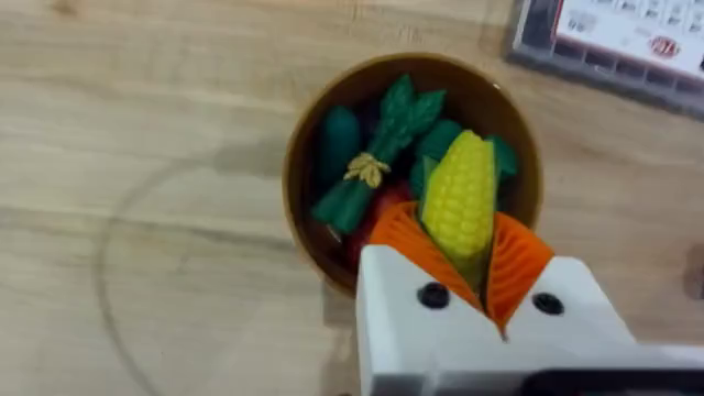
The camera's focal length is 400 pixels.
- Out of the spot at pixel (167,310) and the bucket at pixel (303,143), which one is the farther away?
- I'd go with the spot at pixel (167,310).
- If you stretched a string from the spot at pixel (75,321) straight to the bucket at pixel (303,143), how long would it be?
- Straight line: 0.218 meters.
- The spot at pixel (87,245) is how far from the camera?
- The depth is 0.292 meters.
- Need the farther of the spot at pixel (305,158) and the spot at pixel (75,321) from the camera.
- It would be the spot at pixel (75,321).
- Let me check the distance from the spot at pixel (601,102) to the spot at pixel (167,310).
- I get 0.375 meters.
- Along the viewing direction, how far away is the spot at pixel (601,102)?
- Roughly 0.325 meters.
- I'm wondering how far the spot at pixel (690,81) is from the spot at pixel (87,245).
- They're about 0.460 meters apart.
